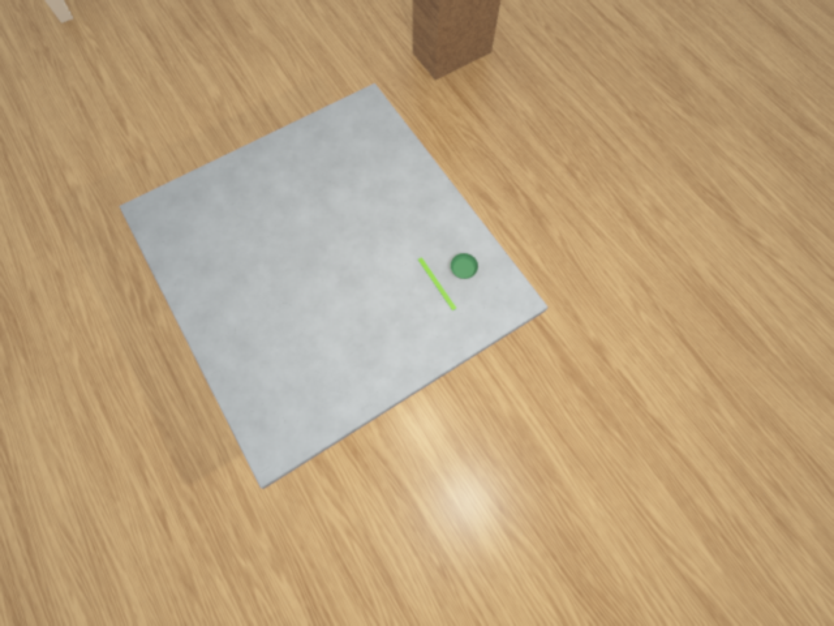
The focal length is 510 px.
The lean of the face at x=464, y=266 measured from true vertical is 88°.
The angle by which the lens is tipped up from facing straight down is 20°.
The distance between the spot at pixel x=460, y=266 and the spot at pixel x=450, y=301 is 9 cm.
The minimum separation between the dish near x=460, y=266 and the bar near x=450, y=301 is 4 cm.
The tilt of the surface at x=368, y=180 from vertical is 90°.
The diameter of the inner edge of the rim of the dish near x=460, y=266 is 6 cm.
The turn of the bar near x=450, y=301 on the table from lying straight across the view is 58°.
